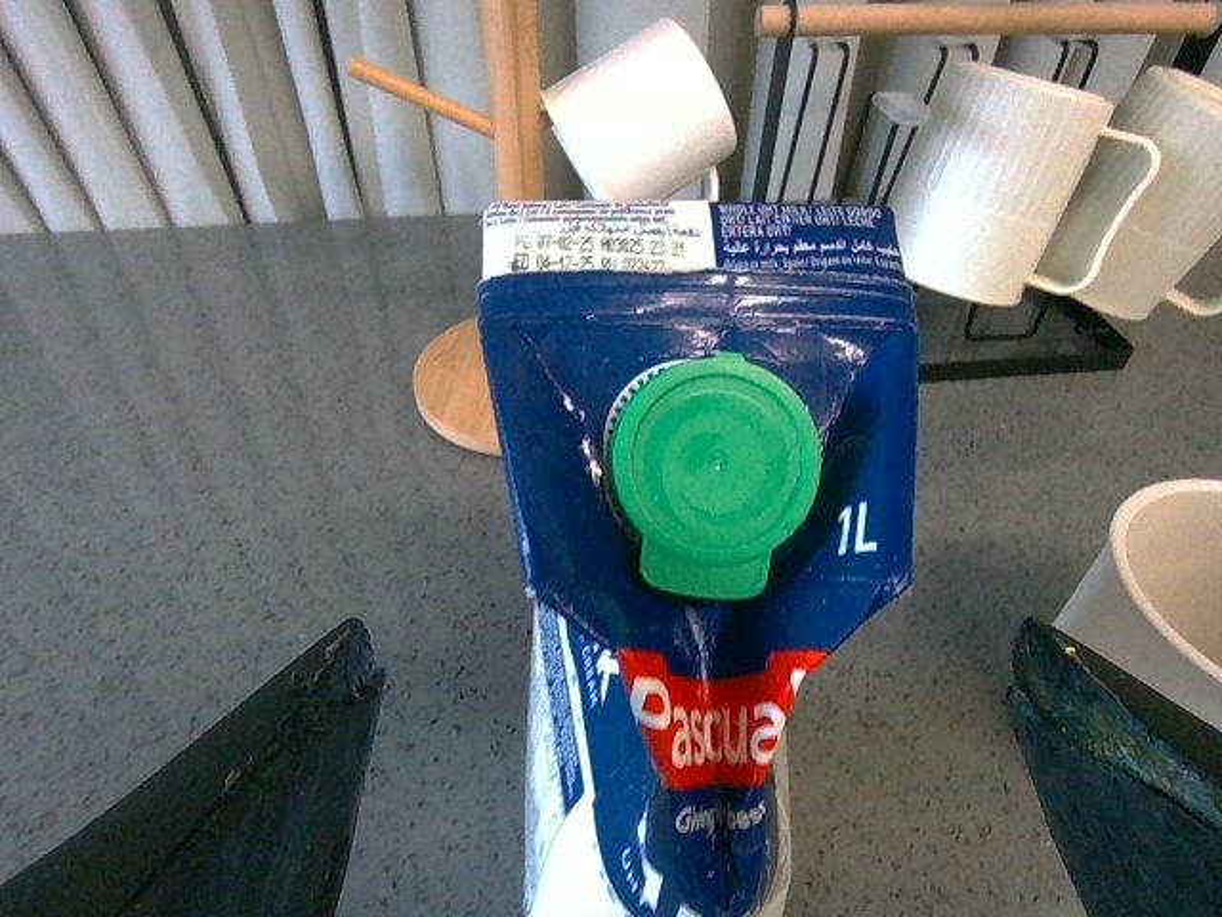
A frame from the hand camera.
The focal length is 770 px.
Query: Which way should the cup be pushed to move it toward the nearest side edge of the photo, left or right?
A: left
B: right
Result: B
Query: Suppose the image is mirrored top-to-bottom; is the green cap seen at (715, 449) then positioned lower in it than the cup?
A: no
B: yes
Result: A
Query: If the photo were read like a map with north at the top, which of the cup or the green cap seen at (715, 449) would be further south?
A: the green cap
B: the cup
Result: A
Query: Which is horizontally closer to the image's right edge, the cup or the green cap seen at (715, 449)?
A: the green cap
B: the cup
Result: B
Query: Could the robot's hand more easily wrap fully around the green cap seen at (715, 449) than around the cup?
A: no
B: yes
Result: B
